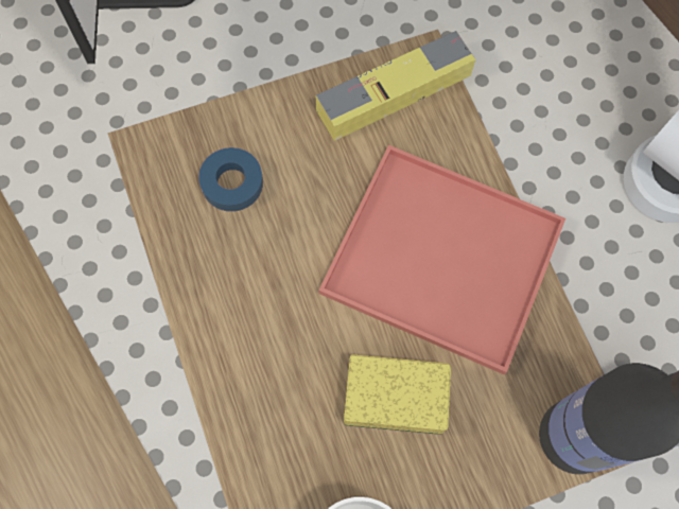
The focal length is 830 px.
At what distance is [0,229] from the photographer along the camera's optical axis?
1.89 m

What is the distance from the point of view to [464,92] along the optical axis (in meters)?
0.97

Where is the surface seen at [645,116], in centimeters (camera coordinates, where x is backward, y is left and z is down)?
(-96.2, -35.9, -16.3)

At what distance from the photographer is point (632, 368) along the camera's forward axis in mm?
658

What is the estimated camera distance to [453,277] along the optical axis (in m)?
0.89

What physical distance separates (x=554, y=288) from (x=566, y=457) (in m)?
0.19

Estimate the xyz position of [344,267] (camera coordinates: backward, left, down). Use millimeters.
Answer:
(-890, -5, 14)

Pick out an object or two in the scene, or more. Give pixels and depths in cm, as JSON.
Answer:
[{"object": "box", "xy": [395, 85], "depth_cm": 92.6}, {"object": "bottle", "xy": [626, 416], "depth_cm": 63.1}, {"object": "sponge", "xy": [398, 395], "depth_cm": 81.0}, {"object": "tray", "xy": [444, 259], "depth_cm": 89.5}]

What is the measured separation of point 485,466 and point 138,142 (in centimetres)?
51.7

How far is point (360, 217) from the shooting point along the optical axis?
90.9cm

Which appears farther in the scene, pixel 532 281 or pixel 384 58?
pixel 384 58

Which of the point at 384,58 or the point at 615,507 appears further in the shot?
the point at 384,58

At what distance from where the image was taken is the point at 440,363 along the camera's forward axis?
2.699 feet

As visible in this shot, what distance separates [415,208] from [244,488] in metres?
0.35

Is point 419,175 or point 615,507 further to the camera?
point 419,175

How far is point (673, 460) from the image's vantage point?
2.733 feet

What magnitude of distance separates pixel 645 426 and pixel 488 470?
0.24 meters

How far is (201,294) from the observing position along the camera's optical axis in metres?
0.88
